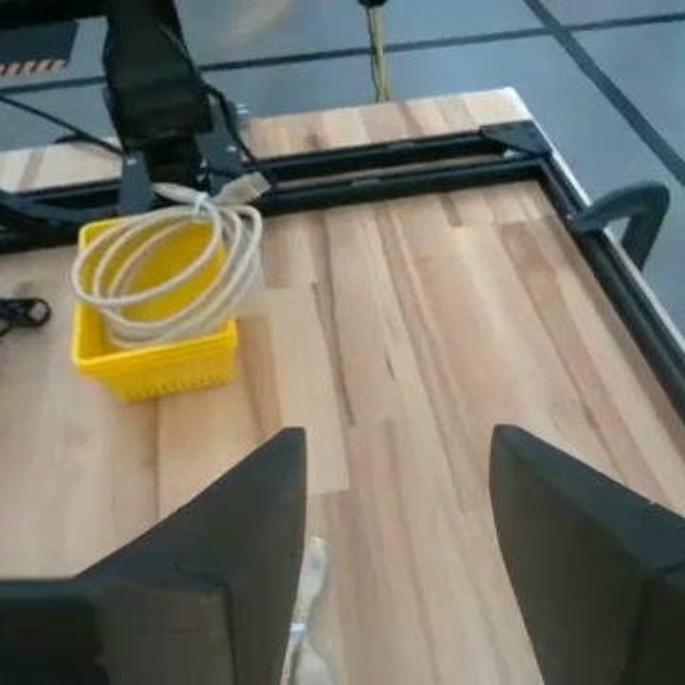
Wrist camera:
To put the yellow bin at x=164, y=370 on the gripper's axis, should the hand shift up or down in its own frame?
down
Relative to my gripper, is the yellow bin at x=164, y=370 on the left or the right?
left
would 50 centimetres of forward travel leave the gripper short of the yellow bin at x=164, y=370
no
